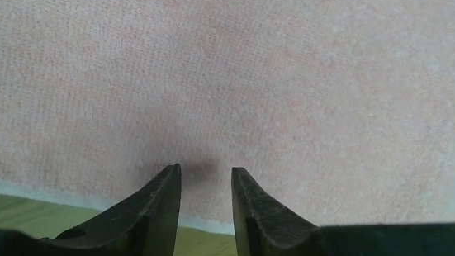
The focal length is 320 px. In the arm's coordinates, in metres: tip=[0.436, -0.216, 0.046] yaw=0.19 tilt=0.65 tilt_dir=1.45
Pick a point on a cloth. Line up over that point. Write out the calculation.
Cloth: at (310, 62)
Spot straight below the gripper: (197, 157)
Offset right in the picture ≈ 0.059 m
Offset up in the picture ≈ 0.048 m
Picture right, in the arm's axes = (cos(yaw), sin(yaw)) = (cos(0.19), sin(0.19)) = (0.982, 0.189)
Picture up, in the arm's axes = (-sin(yaw), cos(yaw)) = (-0.189, 0.982)
Move = offset right * picture right + offset up * picture up = 0.059 * (0.982, 0.189) + 0.048 * (-0.189, 0.982) = (0.049, 0.058) m
Target = tip + move = (0.436, -0.216) + (0.049, 0.058) = (0.485, -0.158) m
Distance to move = sqrt(0.049^2 + 0.058^2) = 0.076 m
Already lined up (within 0.02 m)? 0.076 >= 0.02, so no
